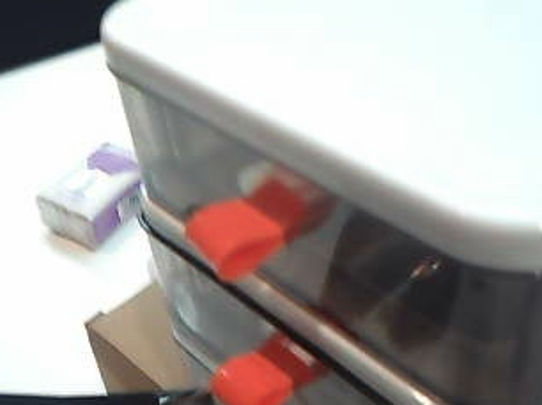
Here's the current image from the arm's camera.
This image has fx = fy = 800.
[request] Next: pixel <261, 15> or pixel <4, 161>, which is closer to the camera? Use a full sentence.
[reply] Measured from the camera, the closer of pixel <261, 15> and pixel <4, 161> is pixel <261, 15>.
[request] Next: pixel <84, 110> or pixel <271, 149>, which is closer to the camera? Use a full sentence.
[reply] Measured from the camera, the closer of pixel <84, 110> and pixel <271, 149> is pixel <271, 149>.
[request] Next: pixel <512, 175> or pixel <257, 144>, which is closer to the camera? Use a full sentence.
[reply] Measured from the camera, the closer of pixel <512, 175> and pixel <257, 144> is pixel <512, 175>.
[request] What depth would a depth sensor at the camera report for pixel <208, 110>? Use a full sentence.
[reply] From the viewpoint of this photo, pixel <208, 110> is 17 cm away.
